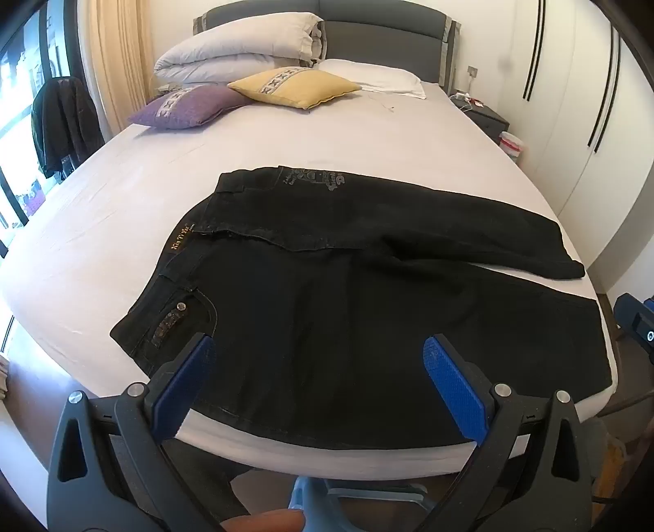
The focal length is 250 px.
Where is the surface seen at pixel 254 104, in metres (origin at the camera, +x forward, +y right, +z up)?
(0.839, -0.274, 0.642)

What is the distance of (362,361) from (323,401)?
0.193ft

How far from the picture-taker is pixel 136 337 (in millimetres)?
226

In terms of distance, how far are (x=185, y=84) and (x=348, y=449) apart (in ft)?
5.555

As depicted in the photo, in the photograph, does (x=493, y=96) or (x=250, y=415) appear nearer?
(x=250, y=415)

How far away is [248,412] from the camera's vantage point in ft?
0.685

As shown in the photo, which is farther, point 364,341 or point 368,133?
point 368,133

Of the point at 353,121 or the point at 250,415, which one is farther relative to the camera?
the point at 353,121

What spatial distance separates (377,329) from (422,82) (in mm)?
1871

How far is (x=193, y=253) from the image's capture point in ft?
1.092

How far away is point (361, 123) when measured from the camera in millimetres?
712

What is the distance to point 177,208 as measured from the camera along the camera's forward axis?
16.91 inches

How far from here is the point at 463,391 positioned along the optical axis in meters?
0.072

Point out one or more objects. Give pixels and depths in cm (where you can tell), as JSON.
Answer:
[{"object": "yellow cushion", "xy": [294, 86], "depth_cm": 74.9}, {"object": "white pillow", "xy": [372, 78], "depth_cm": 115.7}, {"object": "dark jacket", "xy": [66, 119]}, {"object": "folded duvet", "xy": [241, 45]}, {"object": "purple cushion", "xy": [188, 107], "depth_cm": 63.4}, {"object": "white bed", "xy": [164, 197], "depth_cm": 45.7}]

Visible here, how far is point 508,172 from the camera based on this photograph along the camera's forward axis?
2.032 ft

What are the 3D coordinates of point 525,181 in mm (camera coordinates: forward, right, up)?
(601, 677, 274)

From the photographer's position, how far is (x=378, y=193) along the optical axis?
0.444 metres

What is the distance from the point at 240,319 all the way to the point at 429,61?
2.059 metres
